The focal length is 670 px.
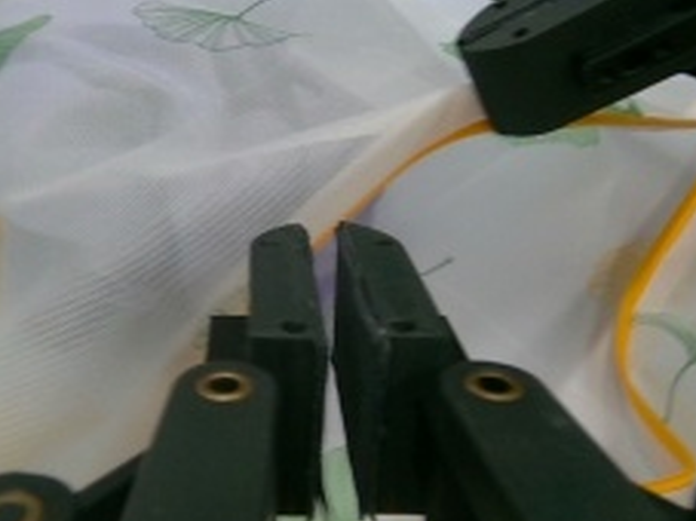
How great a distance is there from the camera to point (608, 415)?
0.214 m

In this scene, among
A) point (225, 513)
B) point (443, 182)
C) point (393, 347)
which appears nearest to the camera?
point (225, 513)

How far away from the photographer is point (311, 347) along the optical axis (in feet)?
0.248

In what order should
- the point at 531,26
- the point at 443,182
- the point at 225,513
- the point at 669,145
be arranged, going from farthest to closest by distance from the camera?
the point at 669,145 > the point at 443,182 > the point at 531,26 > the point at 225,513

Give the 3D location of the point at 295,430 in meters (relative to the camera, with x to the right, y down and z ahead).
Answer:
(-0.006, 0.019, 0.077)

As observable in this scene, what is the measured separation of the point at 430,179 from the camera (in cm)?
28.7

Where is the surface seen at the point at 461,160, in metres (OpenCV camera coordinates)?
(0.048, -0.044, 0.299)

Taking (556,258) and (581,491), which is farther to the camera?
(556,258)

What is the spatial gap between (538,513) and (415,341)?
25mm

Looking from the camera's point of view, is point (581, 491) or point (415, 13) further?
point (415, 13)

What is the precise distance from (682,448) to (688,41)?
0.429 ft

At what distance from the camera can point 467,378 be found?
6.9cm

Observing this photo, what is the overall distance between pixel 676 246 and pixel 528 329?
0.081 meters

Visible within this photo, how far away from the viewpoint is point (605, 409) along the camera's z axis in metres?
0.216

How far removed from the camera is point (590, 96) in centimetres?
13.5

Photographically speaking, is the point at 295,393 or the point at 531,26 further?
the point at 531,26

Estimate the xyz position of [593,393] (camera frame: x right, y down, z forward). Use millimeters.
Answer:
(74, 41, 219)

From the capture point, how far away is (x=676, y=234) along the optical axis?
27.5 centimetres

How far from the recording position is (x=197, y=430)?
0.201 feet

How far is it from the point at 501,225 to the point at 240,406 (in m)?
0.219

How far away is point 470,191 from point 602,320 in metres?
0.074

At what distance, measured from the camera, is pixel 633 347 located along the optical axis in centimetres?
23.4

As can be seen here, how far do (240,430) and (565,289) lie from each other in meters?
0.206
